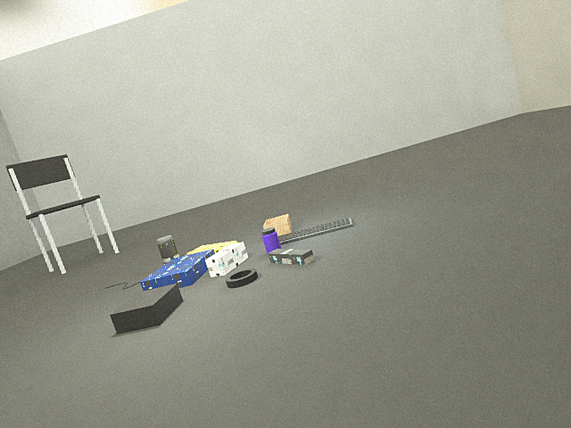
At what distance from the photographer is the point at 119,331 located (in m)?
1.10

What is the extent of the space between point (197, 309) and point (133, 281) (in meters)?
0.77

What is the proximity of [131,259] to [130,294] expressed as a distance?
3.084ft

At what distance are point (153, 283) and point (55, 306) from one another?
0.63 metres

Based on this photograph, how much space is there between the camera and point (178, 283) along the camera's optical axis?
4.600ft

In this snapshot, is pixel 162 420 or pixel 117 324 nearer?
pixel 162 420

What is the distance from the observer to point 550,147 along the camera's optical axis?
6.658ft

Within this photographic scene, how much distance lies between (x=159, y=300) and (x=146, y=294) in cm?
11.5

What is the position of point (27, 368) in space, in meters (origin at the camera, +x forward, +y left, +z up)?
(1.046, 0.720, -0.431)

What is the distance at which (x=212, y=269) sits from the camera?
1.42m

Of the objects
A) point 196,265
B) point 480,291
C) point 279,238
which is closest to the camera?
point 480,291

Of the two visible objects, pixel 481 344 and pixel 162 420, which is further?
pixel 162 420

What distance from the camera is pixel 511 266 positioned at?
2.686ft

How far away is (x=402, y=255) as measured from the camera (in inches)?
42.21

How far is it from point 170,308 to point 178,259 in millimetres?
514

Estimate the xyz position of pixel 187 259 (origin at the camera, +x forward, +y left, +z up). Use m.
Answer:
(1.591, 0.414, -0.191)

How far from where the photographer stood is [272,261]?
1.38 metres

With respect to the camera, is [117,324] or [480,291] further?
[117,324]

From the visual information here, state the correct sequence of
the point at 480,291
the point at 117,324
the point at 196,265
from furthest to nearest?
the point at 196,265
the point at 117,324
the point at 480,291

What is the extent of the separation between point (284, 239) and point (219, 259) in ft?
1.11

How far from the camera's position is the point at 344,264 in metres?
1.14

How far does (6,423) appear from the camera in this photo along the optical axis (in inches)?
30.66

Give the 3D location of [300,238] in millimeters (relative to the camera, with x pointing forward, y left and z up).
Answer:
(1596, -63, -104)
